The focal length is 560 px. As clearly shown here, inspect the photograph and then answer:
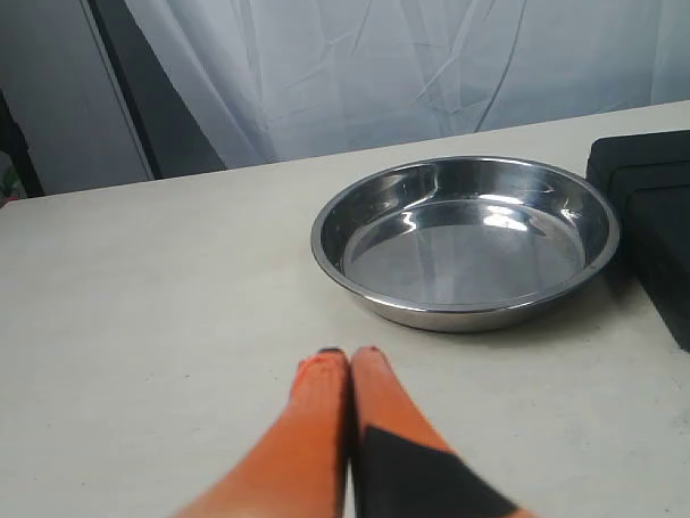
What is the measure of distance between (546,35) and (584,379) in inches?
20.30

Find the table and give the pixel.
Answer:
(152, 286)

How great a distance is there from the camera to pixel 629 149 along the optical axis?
0.463 metres

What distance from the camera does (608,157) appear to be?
0.461 m

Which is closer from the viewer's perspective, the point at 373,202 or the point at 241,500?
the point at 241,500

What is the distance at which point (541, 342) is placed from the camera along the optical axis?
1.240 ft

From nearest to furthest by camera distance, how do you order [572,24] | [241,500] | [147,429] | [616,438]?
[241,500] < [616,438] < [147,429] < [572,24]

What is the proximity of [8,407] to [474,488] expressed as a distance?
428mm

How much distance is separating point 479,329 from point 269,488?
0.328 m

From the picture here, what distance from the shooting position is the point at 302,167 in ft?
2.254

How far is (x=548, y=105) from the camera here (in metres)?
0.761

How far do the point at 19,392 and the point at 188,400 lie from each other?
136 mm

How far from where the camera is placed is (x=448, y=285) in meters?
0.443

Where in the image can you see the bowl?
(465, 237)

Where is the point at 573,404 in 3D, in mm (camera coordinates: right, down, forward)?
(133, 85, 333)

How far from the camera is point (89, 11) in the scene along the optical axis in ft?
2.533

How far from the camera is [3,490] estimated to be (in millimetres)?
346

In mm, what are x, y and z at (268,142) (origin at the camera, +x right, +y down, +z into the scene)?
(-110, -168, 805)

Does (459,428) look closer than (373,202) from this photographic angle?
Yes
